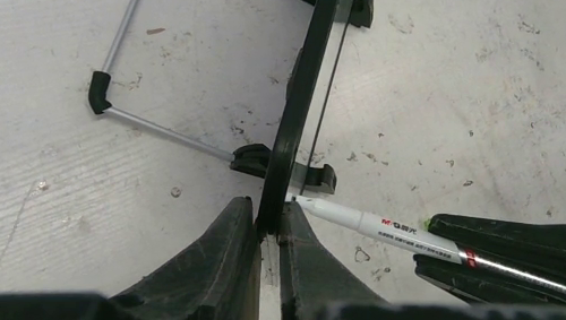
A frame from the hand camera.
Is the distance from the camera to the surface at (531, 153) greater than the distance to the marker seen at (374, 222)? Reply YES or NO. YES
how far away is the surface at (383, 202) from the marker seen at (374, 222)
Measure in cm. Approx. 17.4cm
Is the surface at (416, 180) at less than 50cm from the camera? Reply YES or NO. YES
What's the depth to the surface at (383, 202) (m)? Approx. 0.374m
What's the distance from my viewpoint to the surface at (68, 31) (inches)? Approx. 11.9in
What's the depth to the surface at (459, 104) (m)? Approx. 0.422m
